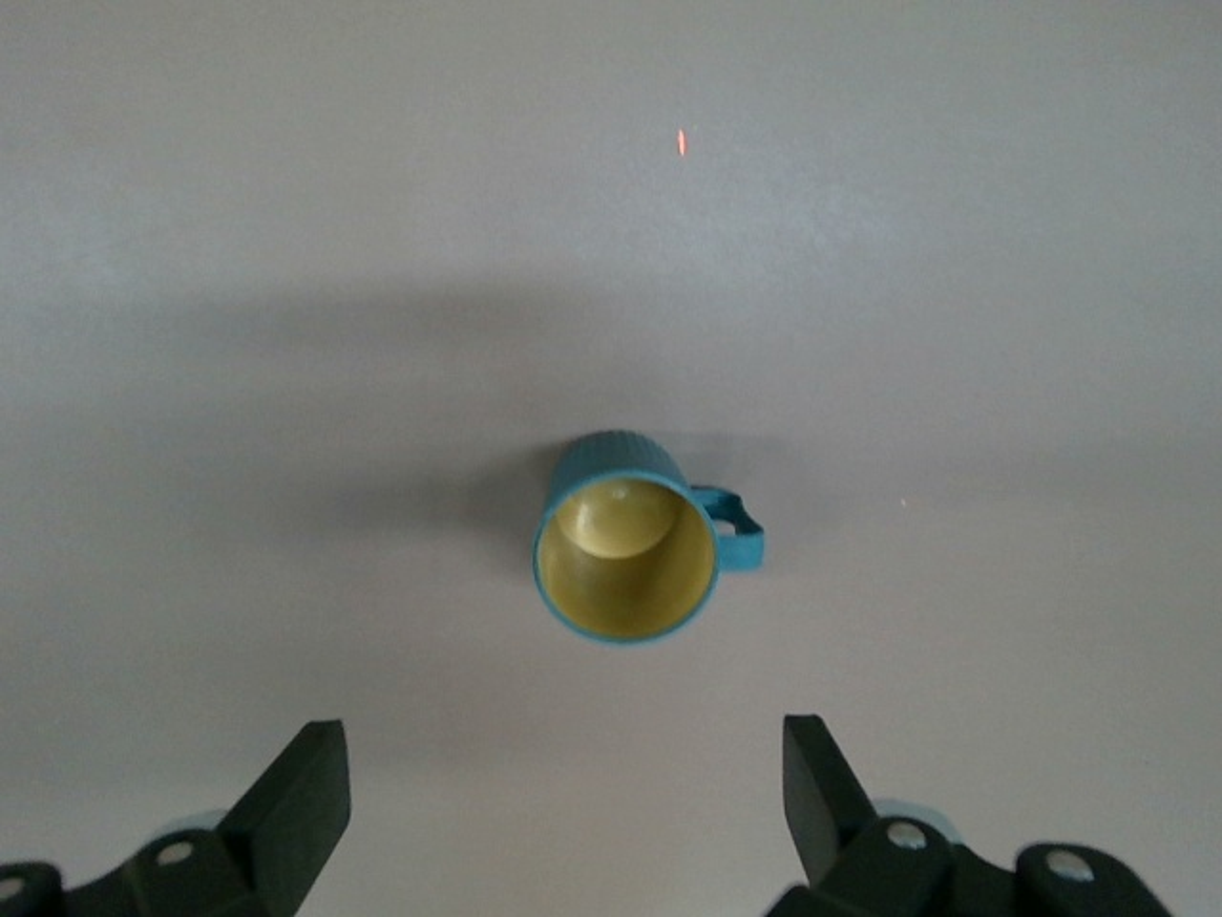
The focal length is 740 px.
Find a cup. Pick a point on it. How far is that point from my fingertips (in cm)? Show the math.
Where the fingertips would meet: pixel (567, 730), depth ~ 16.4 cm
Cup: pixel (634, 553), depth ~ 42.2 cm
Forward = object depth - fingertip depth = 42.2 - 16.4 = 25.8 cm
Right of the fingertips ~ 2.2 cm
Down from the fingertips ~ -0.8 cm
Straight-line distance = sqrt(forward**2 + right**2 + down**2) = sqrt(25.8**2 + 2.2**2 + (-0.8)**2) = 25.9 cm
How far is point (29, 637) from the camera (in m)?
0.43
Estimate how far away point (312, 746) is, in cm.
13.5
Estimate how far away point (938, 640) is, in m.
0.45
